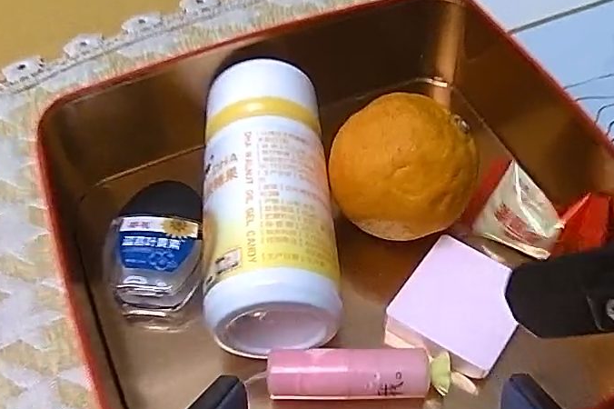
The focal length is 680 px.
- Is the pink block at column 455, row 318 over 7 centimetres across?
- No.
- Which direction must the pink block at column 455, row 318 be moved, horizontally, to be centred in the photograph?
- Left.
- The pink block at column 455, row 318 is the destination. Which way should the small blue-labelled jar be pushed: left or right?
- Right.
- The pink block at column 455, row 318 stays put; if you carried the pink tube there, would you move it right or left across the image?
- Right.
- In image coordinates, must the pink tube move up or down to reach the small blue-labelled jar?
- Up.
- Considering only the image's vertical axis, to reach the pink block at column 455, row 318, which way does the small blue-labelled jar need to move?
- Down.
